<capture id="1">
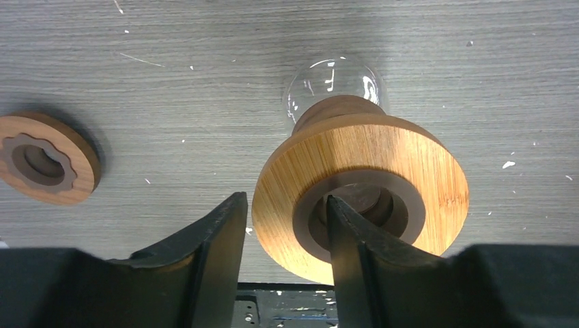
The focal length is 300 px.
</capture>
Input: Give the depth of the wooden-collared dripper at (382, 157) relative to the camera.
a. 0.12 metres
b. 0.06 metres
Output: a.
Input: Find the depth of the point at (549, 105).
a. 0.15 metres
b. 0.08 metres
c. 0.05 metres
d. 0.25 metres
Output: d.
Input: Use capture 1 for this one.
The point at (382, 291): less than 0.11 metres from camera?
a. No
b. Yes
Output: b.
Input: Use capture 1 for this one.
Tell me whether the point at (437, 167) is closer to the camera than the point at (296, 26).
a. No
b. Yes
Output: b.
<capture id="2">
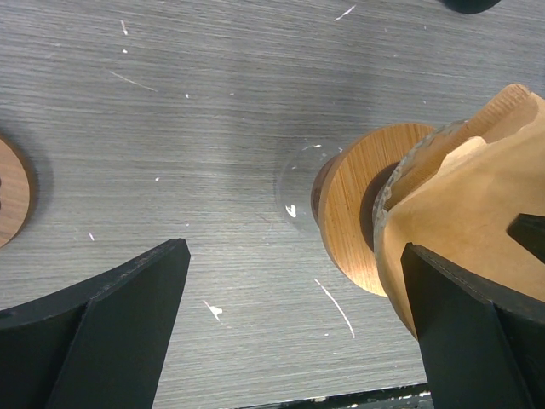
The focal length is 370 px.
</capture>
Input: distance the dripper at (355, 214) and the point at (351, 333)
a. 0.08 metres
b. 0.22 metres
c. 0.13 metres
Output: b.
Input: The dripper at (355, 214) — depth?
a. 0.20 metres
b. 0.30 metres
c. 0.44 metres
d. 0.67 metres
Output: a.
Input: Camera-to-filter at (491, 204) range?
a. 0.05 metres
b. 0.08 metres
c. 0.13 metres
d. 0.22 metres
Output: c.
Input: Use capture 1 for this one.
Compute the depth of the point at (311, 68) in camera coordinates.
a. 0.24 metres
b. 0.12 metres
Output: a.
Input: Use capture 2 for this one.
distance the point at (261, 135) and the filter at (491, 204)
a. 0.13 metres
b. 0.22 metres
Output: b.
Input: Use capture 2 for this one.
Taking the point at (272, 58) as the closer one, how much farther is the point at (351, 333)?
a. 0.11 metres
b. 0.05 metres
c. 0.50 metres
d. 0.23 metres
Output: b.
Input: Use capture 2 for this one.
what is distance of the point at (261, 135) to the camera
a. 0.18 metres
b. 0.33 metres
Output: b.
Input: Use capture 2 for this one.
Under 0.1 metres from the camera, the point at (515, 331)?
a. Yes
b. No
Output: a.
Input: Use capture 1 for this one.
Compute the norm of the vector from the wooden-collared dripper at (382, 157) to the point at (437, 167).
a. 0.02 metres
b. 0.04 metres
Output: a.
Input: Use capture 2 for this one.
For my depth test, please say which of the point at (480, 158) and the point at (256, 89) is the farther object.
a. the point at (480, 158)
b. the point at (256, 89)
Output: b.
